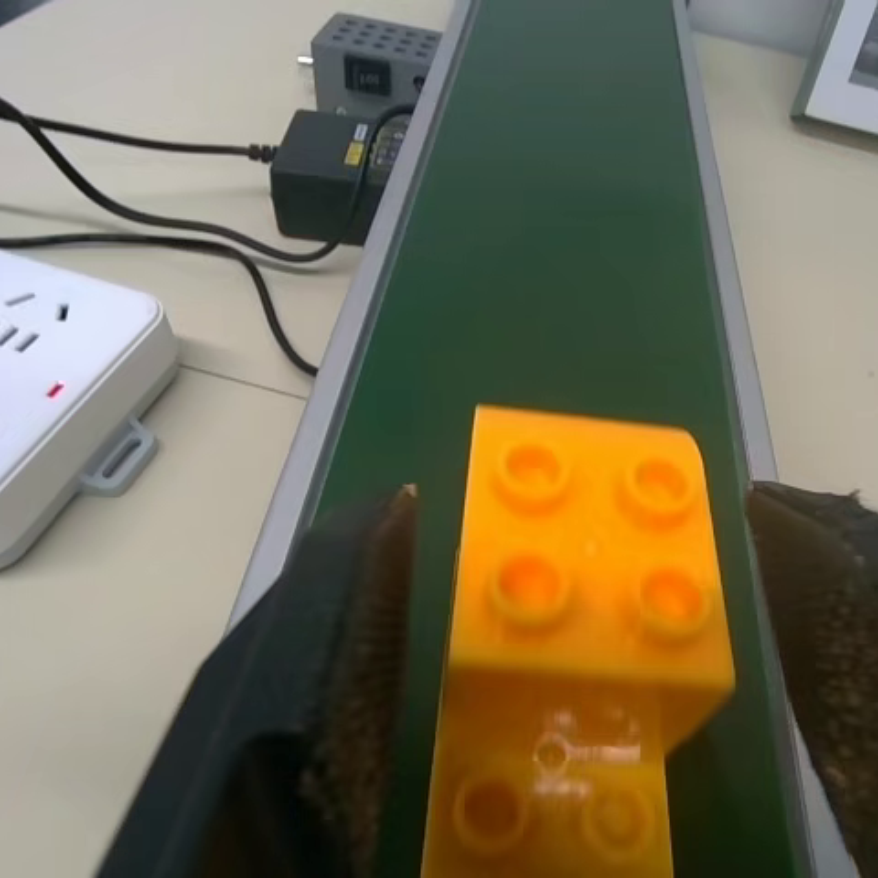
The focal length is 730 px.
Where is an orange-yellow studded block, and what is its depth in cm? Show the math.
Location: (588, 586)
Opposite edges: (446, 639), (733, 674)
Span in the image = √((733 − 446)² + (674 − 639)²) = 289 px
Real span ≈ 3.3 cm
Depth = focal length × real span / span in the image = 730 × 3.3 / 289 = 8.3 cm
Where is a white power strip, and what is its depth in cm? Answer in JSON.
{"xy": [11, 421], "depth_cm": 18.2}
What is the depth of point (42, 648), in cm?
17.4
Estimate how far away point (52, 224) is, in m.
0.277
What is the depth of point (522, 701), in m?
0.090
